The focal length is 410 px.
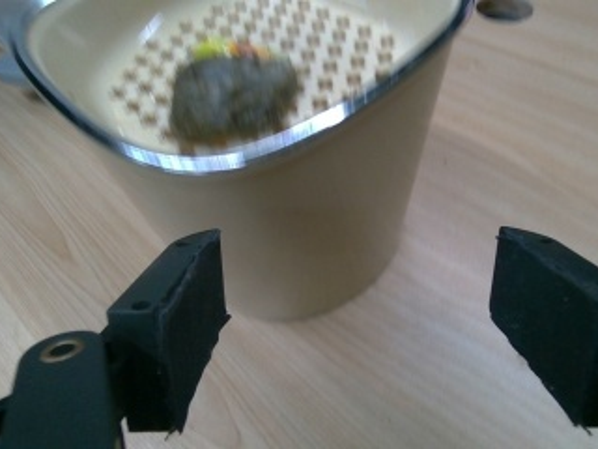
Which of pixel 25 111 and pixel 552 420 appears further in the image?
pixel 25 111

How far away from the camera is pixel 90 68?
168 millimetres

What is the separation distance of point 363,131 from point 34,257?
0.234 meters

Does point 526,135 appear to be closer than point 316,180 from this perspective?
No

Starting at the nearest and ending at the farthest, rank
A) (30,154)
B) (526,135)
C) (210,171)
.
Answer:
(210,171)
(526,135)
(30,154)

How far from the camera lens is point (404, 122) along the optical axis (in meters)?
0.131

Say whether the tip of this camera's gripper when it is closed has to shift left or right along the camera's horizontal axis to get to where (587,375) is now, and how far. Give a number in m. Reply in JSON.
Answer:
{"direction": "right", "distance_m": 0.033}

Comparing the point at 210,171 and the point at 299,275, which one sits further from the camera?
the point at 299,275

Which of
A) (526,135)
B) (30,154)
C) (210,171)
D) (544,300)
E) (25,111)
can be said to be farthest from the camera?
(25,111)

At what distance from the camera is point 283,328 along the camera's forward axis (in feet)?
0.692

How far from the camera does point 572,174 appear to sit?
24.1 cm

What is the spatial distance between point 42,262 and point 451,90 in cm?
30.0

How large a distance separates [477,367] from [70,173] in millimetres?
290

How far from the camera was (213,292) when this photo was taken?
0.092 meters

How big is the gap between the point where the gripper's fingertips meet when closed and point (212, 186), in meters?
0.044

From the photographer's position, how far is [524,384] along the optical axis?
18.0 cm

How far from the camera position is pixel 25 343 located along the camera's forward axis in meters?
0.225

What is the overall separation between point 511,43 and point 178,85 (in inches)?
11.70

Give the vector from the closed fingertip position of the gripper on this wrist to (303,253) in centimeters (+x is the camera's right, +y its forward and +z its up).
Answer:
(-1.3, 4.8, -0.5)

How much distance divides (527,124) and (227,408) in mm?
258

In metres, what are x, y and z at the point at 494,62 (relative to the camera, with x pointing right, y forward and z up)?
(0.155, 0.312, 0.128)

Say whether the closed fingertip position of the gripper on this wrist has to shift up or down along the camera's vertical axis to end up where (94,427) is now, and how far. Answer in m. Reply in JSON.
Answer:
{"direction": "down", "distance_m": 0.018}

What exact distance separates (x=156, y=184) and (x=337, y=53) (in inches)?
3.47

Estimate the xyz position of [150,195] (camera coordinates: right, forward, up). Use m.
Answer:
(-0.048, 0.134, 0.009)

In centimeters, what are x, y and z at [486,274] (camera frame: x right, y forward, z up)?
(10.1, 21.3, -2.7)

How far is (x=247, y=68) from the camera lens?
0.467ft

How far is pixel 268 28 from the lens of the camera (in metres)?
0.179
